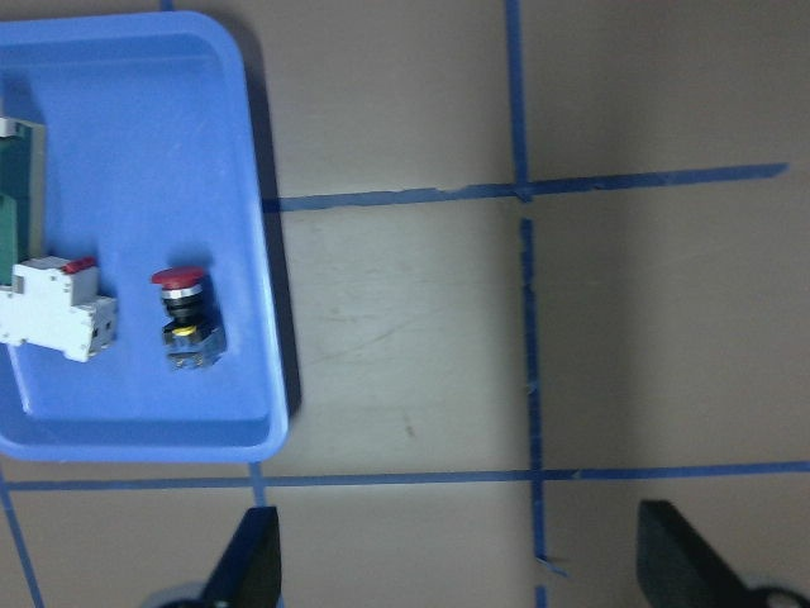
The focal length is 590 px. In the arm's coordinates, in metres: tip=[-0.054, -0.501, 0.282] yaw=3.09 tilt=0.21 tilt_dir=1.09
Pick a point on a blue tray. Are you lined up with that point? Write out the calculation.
Blue tray: pixel (139, 95)
Where the gripper would land: (458, 270)
Offset right in the image ≈ -0.228 m
Offset up in the image ≈ 0.127 m
Image right, in the arm's axes = (cos(yaw), sin(yaw)) = (cos(3.09), sin(3.09)) = (-0.999, 0.052)
Image up, in the arm's axes = (-sin(yaw), cos(yaw)) = (-0.052, -0.999)
Move = offset right × image right + offset up × image up = -0.228 × (-0.999, 0.052) + 0.127 × (-0.052, -0.999) = (0.221, -0.139) m
New position = tip + move = (-0.054, -0.501) + (0.221, -0.139) = (0.167, -0.640) m
Length of the move = √(0.221² + (-0.139)²) = 0.261 m
Lined up (within 0.02 m)? 0.261 ≥ 0.02, so no
